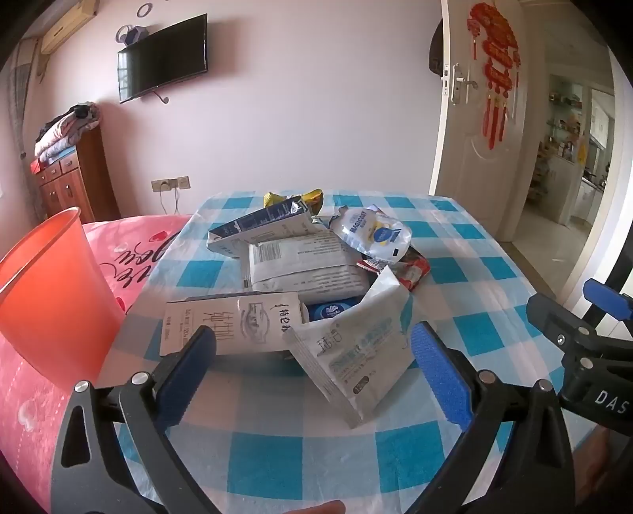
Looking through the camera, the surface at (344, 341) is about 19 centimeters away.
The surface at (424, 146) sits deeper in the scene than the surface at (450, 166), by 31 centimeters.
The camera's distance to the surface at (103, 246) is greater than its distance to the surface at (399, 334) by 34 centimeters.
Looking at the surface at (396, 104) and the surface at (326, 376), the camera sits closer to the surface at (326, 376).
